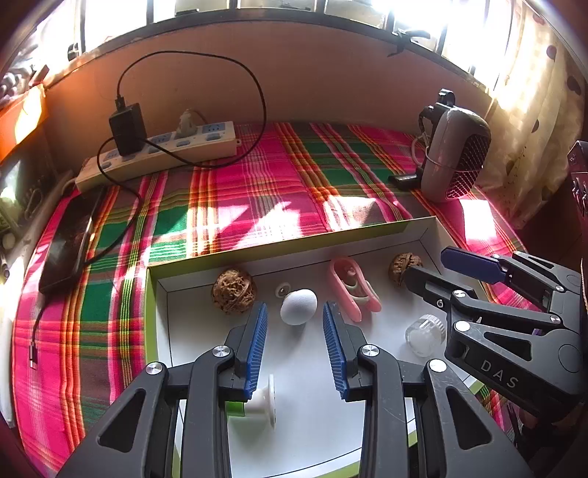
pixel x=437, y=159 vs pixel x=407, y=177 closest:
pixel x=437, y=159
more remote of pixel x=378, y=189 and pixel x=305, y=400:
pixel x=378, y=189
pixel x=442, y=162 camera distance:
20.9 centimeters
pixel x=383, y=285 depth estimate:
17.4 centimeters
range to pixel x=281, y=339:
14.2 centimeters
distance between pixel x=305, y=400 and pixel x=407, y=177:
28.9 centimeters
